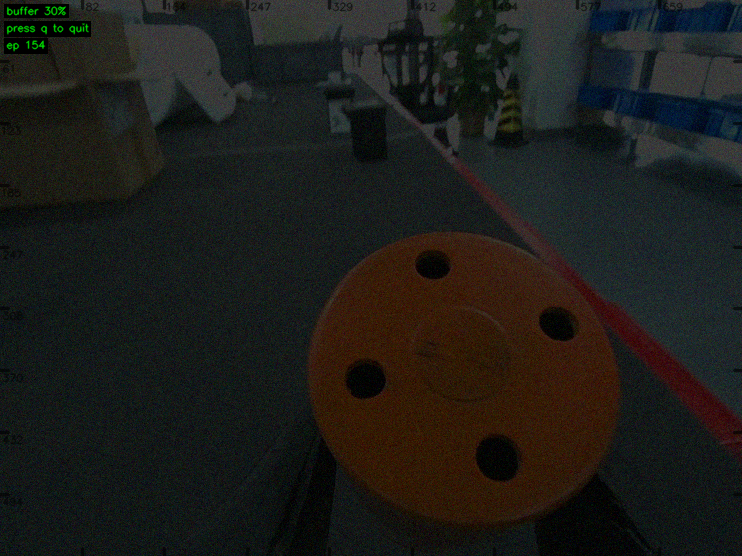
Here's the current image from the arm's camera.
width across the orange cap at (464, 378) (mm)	43
